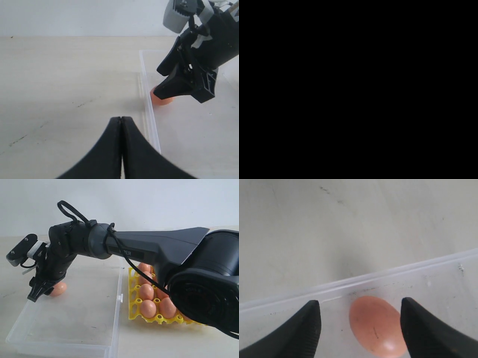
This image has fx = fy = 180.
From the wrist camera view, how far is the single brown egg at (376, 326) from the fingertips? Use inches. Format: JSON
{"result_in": 1.2}
